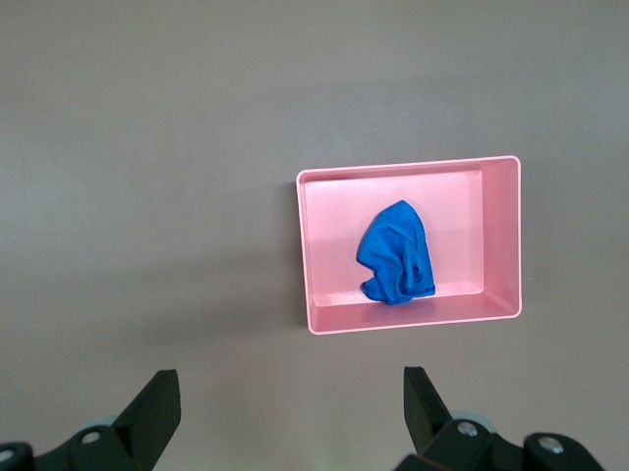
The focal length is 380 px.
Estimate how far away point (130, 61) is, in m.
0.598
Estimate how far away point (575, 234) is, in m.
0.656
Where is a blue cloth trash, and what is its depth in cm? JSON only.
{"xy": [395, 255], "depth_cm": 62.0}
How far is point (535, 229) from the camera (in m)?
0.653
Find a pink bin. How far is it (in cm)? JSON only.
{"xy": [408, 322], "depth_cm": 57.7}
